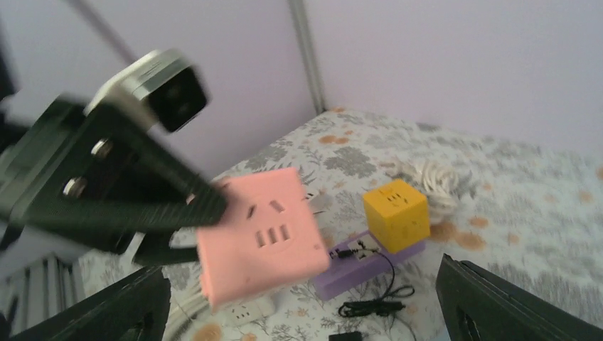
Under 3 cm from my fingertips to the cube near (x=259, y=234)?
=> no
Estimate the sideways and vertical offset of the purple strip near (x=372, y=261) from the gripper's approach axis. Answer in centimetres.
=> It's 7.8 cm right and 18.9 cm down in the gripper's frame.
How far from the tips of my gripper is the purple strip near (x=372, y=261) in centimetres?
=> It measures 30.5 cm.
